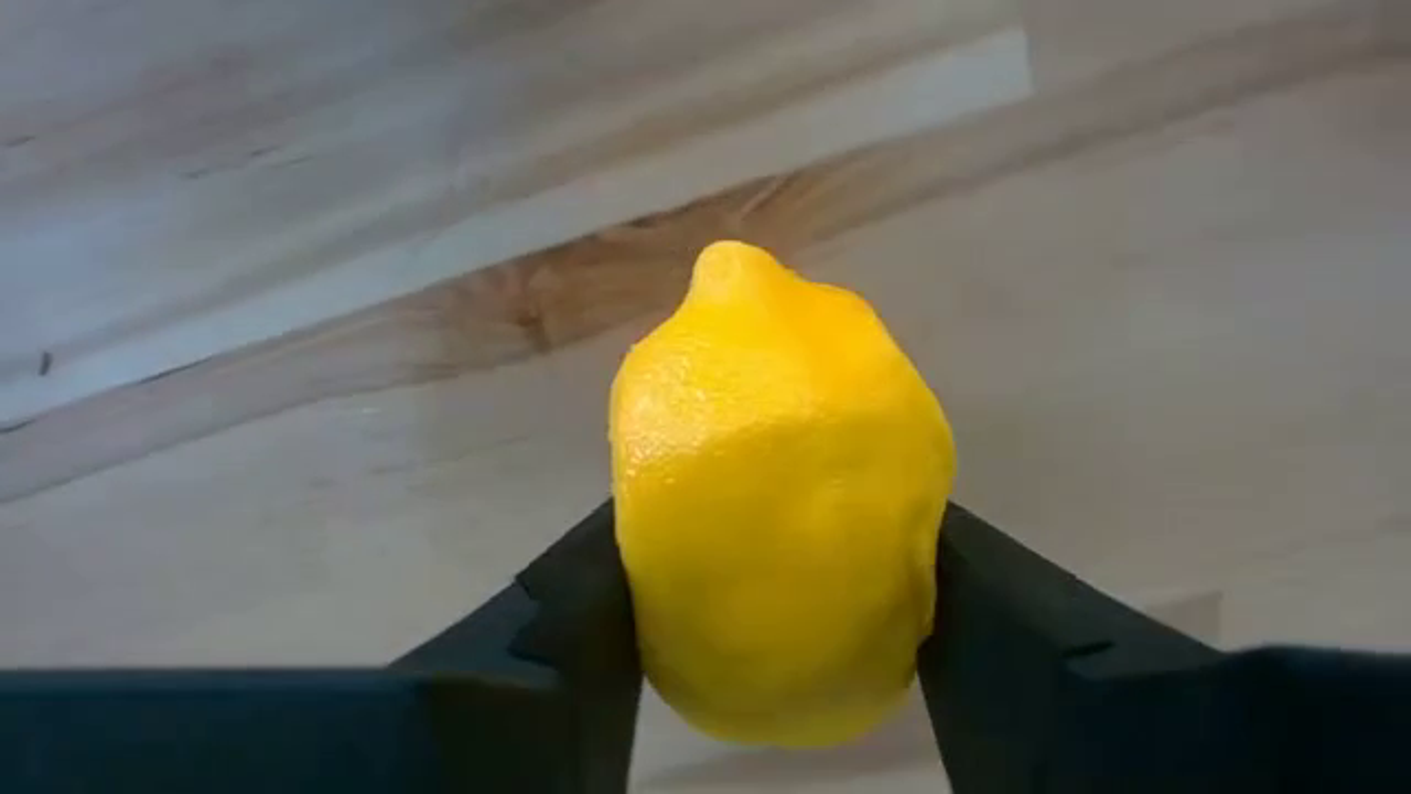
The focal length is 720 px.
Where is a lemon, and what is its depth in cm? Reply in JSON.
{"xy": [781, 431], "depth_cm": 7.9}
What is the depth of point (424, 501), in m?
0.124
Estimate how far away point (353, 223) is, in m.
0.109
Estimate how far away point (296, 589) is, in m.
0.130
